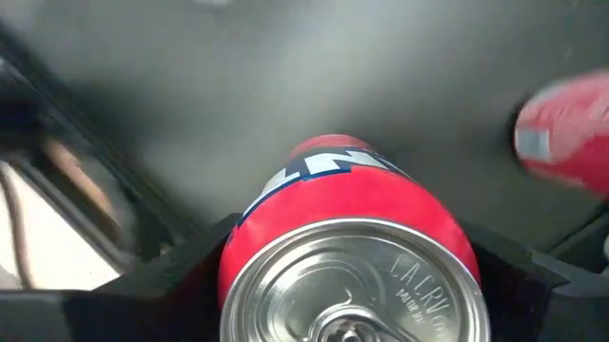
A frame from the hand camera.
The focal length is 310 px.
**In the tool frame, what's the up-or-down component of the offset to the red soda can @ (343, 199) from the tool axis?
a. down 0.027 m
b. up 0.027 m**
b. up 0.027 m

